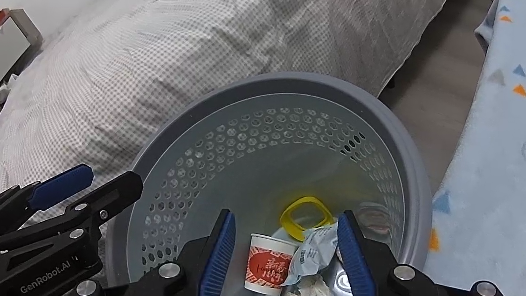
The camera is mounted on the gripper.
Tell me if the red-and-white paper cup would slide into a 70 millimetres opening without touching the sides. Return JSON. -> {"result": true}
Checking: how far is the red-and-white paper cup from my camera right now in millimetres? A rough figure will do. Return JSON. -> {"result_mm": 362}
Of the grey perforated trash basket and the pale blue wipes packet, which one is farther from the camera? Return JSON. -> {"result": "pale blue wipes packet"}
